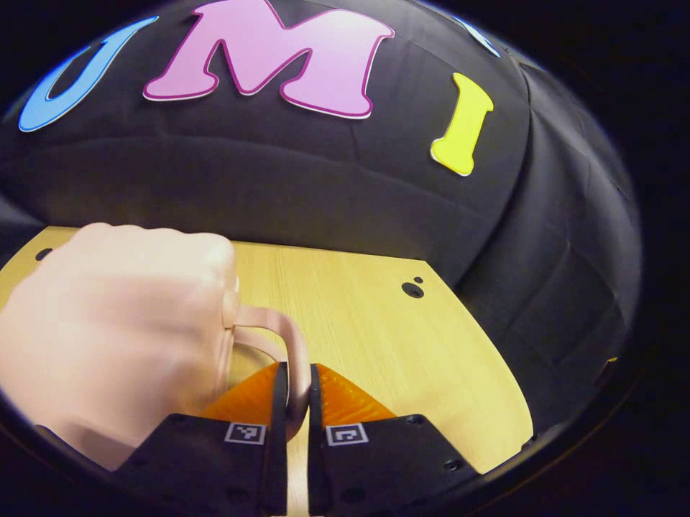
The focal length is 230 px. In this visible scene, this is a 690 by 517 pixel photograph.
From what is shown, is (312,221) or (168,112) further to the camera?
(312,221)

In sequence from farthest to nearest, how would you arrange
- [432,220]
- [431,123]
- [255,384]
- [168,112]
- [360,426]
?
[432,220] → [431,123] → [168,112] → [255,384] → [360,426]

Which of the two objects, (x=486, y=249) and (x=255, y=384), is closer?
(x=255, y=384)

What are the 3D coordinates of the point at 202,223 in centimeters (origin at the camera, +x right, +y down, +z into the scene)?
(-28.4, -8.4, 39.5)

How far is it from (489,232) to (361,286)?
1.670 ft

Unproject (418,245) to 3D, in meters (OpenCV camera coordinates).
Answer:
(0.207, -0.042, 0.620)

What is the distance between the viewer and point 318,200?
43.7cm

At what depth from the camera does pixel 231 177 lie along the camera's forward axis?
1.122ft

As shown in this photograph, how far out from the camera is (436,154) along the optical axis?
41.6cm

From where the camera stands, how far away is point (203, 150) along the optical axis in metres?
0.286

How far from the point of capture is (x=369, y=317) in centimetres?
44.3

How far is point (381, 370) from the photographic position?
13.45 inches

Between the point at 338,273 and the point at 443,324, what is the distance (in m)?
0.290

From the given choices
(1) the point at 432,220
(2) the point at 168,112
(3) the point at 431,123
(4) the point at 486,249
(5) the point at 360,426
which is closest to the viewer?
(5) the point at 360,426

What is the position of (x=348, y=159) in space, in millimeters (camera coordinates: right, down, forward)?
(13, -206, 387)

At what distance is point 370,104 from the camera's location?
0.310 meters

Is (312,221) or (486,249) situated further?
(486,249)

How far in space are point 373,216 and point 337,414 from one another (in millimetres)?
470

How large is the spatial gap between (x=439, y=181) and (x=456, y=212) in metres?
0.134

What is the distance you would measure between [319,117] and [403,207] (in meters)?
0.291

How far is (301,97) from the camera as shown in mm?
275

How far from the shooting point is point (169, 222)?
1.198 feet

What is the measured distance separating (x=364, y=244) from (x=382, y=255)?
0.261ft
